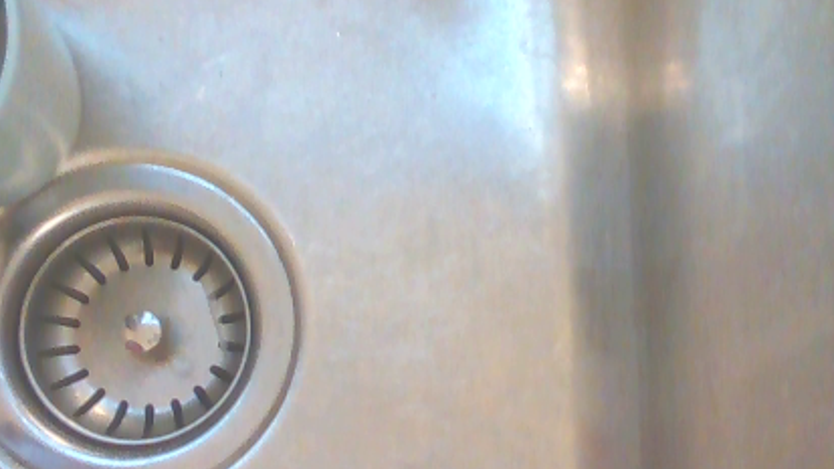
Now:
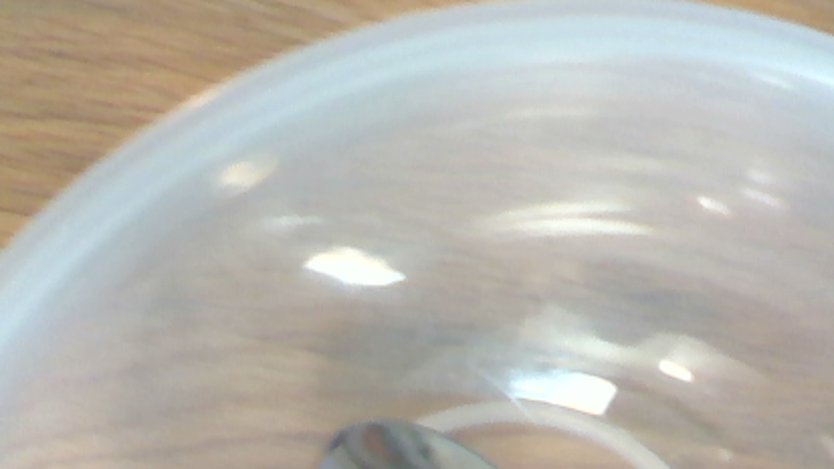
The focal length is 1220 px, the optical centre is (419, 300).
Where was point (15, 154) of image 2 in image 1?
out of view
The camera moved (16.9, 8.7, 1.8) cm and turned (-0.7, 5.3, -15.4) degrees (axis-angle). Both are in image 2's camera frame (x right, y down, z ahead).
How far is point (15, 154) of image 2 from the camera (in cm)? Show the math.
Same point in image 1: out of view, so can't triangulate
Estimated depth ≈ 20.3 cm
